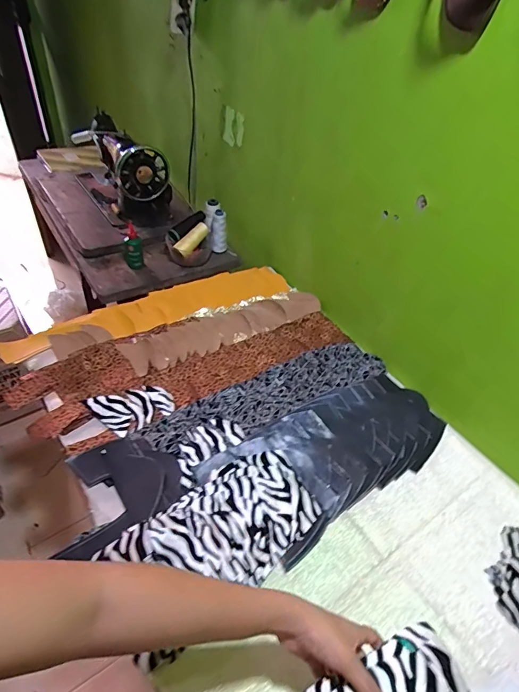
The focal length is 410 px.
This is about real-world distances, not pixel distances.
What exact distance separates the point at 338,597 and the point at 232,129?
1.077 m

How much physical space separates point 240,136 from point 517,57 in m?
0.701

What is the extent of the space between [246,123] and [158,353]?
25.09 inches

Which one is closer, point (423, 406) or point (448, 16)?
point (448, 16)

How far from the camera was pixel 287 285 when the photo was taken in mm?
1053

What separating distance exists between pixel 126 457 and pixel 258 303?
466mm

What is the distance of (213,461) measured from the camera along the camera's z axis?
64.8 cm

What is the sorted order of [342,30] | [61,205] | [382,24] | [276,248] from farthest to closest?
[61,205]
[276,248]
[342,30]
[382,24]

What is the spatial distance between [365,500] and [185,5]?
122.1cm

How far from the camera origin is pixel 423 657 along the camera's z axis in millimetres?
413

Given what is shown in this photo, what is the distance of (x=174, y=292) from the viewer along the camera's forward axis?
97.5 cm

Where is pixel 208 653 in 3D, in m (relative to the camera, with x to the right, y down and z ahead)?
(-0.062, 0.373, 0.497)

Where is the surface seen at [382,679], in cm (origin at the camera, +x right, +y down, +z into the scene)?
(12.0, 32.4, 40.0)

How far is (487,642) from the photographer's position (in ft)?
1.722

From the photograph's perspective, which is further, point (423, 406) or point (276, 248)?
point (276, 248)

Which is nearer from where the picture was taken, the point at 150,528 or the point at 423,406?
the point at 150,528

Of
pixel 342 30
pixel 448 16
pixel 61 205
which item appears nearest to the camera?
pixel 448 16

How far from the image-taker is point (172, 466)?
2.123 feet

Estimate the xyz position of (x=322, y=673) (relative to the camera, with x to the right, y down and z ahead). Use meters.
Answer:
(0.064, 0.333, 0.418)

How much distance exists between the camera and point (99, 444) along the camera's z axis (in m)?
0.683

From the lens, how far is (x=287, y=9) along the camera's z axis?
76.4cm

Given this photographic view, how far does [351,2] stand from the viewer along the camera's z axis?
0.669 metres

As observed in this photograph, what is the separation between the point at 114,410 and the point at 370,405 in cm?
46.2
